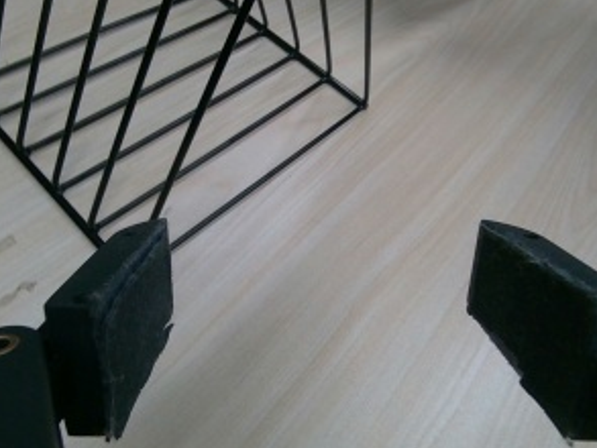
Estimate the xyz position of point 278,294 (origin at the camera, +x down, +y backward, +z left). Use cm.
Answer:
(3.6, -22.6, 1.1)

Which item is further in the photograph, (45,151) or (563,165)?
(563,165)

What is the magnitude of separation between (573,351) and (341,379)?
0.502ft

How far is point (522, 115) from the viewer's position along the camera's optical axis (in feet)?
1.119

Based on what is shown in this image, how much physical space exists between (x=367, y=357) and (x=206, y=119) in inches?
6.68

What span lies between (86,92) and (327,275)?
0.184m

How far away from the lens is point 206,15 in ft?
1.070

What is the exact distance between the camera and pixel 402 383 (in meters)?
0.216

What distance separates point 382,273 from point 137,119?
0.171 m

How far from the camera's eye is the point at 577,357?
0.068 m

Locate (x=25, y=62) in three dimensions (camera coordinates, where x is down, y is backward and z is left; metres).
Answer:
(-0.101, -0.267, 0.170)

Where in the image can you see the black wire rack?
(159, 98)

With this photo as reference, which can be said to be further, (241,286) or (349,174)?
(349,174)

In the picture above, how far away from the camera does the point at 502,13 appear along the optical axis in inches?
16.20

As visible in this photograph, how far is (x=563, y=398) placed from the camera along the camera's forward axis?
7.1 centimetres

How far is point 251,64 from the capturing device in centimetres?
30.8

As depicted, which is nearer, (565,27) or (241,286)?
(241,286)

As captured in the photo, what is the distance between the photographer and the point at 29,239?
0.696 feet
